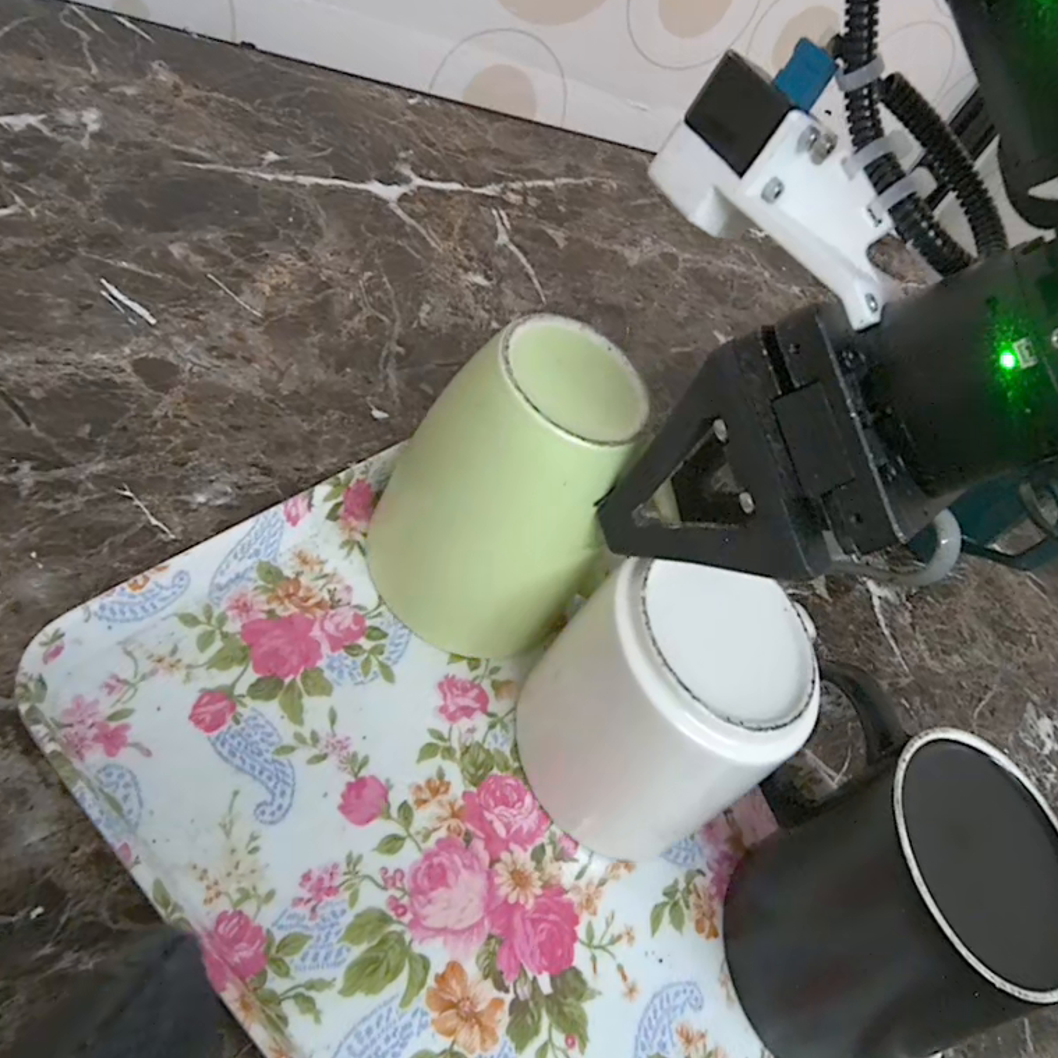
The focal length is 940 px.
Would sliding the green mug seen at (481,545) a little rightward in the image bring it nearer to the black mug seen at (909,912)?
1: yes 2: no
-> 1
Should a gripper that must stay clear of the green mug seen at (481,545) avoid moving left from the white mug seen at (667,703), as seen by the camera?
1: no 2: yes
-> 2
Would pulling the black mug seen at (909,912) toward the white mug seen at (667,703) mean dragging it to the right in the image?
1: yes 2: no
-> 2
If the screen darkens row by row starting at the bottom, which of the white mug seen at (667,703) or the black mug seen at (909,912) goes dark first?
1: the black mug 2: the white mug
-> 1
